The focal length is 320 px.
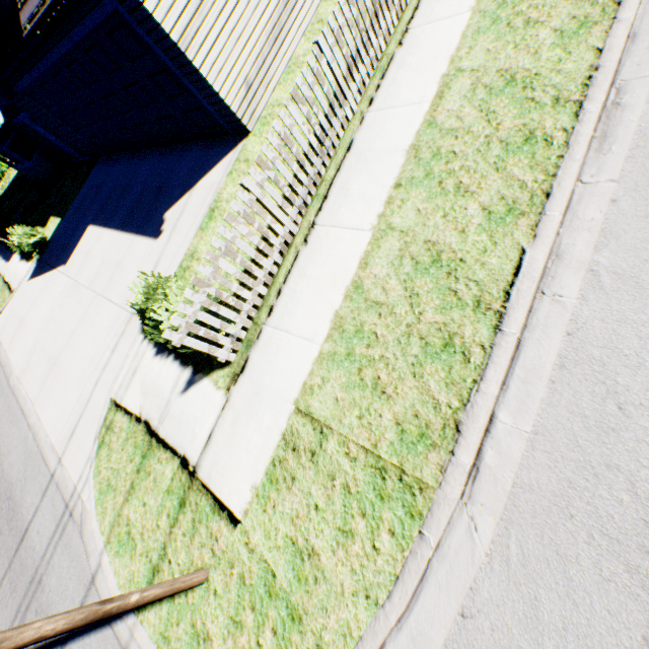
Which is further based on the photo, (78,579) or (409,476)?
(78,579)

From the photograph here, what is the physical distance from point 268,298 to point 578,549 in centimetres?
447

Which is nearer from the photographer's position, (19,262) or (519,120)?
(519,120)

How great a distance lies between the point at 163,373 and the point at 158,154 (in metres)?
7.93

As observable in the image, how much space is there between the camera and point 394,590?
9.68 feet

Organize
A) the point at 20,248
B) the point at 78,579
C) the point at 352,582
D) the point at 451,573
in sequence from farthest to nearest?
the point at 20,248
the point at 78,579
the point at 352,582
the point at 451,573

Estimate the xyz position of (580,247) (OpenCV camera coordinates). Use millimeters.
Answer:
(2574, -770, 3262)

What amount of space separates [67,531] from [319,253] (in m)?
6.70

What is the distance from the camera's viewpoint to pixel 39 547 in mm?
6133

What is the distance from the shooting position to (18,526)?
6.75 meters

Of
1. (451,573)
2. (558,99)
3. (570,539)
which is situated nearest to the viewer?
(570,539)

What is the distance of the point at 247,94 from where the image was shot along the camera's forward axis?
7277mm

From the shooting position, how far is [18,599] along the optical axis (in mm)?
5887

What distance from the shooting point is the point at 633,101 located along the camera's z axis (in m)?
3.49

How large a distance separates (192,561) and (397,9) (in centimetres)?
948

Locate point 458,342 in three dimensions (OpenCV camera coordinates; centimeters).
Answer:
(142, 19, 343)

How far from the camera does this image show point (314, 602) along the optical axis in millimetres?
3258

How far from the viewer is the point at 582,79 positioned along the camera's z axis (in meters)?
3.75

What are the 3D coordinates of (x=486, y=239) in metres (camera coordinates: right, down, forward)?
(1.83, -0.96, 3.67)

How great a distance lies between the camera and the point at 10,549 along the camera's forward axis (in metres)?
6.61

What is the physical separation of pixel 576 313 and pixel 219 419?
180 inches

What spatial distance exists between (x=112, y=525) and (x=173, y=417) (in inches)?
75.9

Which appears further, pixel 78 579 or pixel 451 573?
pixel 78 579
